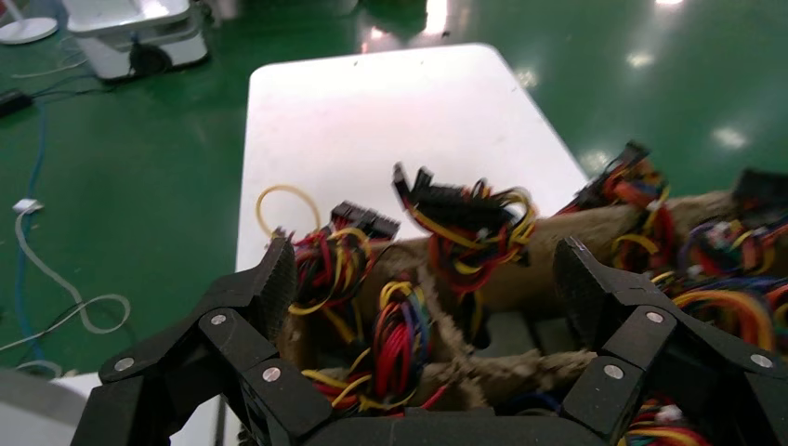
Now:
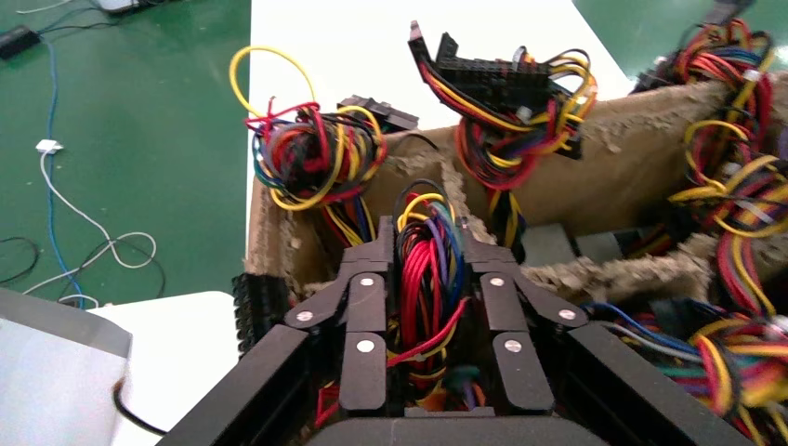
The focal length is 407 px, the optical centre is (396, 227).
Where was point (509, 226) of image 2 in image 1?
[474, 317]
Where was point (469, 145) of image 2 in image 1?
[440, 255]
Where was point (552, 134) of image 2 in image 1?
[504, 251]
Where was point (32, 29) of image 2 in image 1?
[25, 93]
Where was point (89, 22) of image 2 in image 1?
[84, 88]
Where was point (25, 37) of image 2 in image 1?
[16, 100]
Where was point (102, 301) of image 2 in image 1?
[65, 368]
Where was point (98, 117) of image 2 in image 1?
[82, 178]
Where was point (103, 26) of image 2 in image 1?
[97, 92]
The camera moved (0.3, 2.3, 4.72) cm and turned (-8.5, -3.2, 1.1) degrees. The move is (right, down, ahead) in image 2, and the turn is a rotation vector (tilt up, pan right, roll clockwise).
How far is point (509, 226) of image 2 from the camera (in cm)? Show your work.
Same point in image 1: (474, 317)
Lens distortion: small
With the camera's turn undone = (474, 317) rotated by (8.5, 3.2, -1.1) degrees = (497, 254)
Disparity in y = 254 - 226 = 28 px
Pixels from centre = 254 - 227 = 27 px
Depth = (focal length · move down - pixels from centre · move ahead) / disparity = (407 · 2.3 - 27 · 4.72) / 28 = (936.1 - 127.44) / 28 = 808.66 / 28 = 28.9 cm
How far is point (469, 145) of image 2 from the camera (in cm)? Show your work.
Same point in image 1: (440, 255)
Lens distortion: small
With the camera's turn undone = (440, 255) rotated by (8.5, 3.2, -1.1) degrees = (463, 193)
Disparity in y = 193 - 145 = 48 px
Pixels from centre = 193 - 227 = -34 px
Depth = (focal length · move down - pixels from centre · move ahead) / disparity = (407 · 2.3 - (-34) · 4.72) / 48 = (936.1 - (-160.48)) / 48 = 1096.58 / 48 = 22.8 cm
